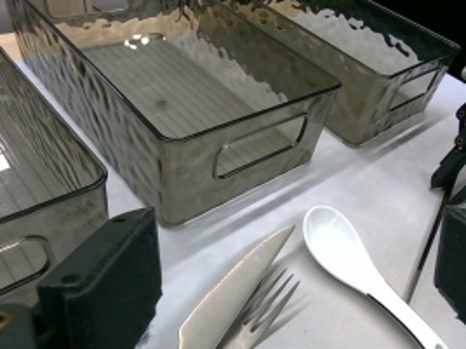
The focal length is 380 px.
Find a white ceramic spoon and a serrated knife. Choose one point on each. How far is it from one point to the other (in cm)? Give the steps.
White ceramic spoon: at (334, 243), depth ≈ 26.0 cm
Serrated knife: at (206, 325), depth ≈ 19.7 cm
Difference in the image plane ≈ 8.6 cm
Depth difference = 26.0 - 19.7 = 6.3 cm
Straight-line distance = sqrt(difference in the image plane^2 + depth difference^2) = sqrt(8.6^2 + 6.3^2) = 10.7 cm
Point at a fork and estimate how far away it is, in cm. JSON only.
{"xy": [242, 337], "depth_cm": 21.2}
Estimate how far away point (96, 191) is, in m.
0.170
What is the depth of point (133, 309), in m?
0.082
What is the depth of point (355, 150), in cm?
36.2
